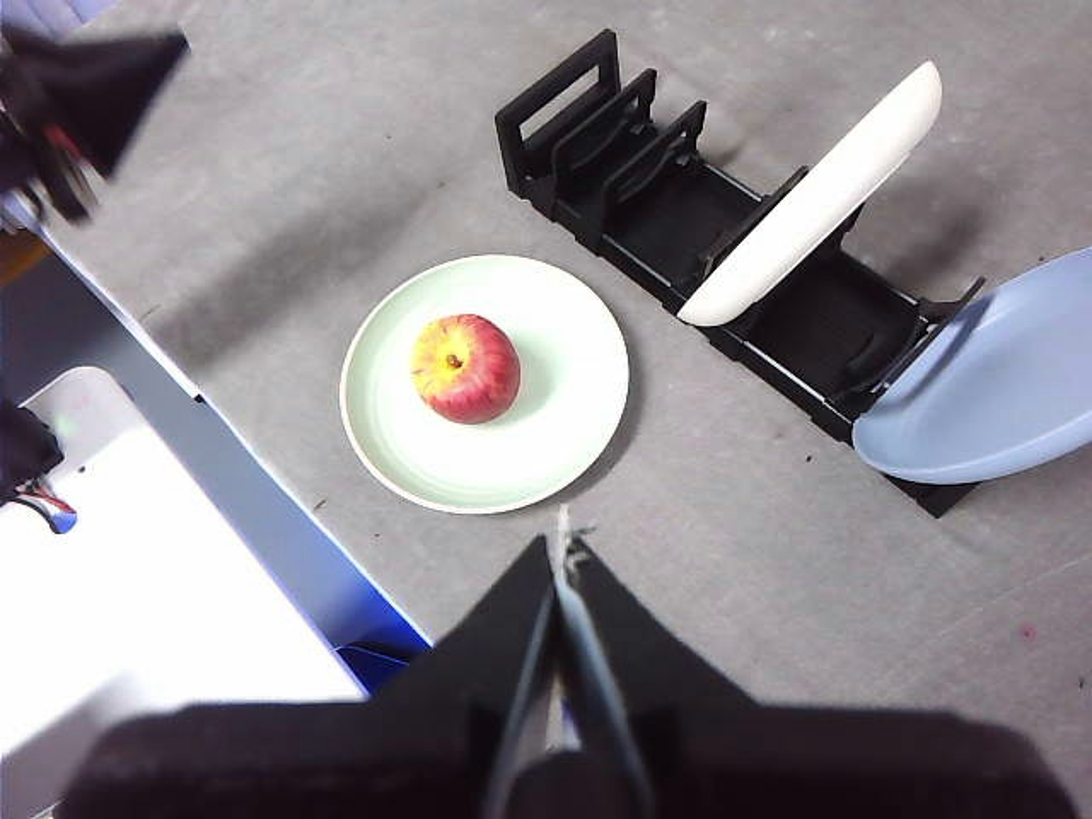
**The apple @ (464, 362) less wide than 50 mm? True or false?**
false

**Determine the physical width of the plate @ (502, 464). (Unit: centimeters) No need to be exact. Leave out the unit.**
20

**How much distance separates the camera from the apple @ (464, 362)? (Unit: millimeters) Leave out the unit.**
487

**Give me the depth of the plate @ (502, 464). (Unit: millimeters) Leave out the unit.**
518

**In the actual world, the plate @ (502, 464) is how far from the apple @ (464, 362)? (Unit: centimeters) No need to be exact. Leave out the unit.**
8

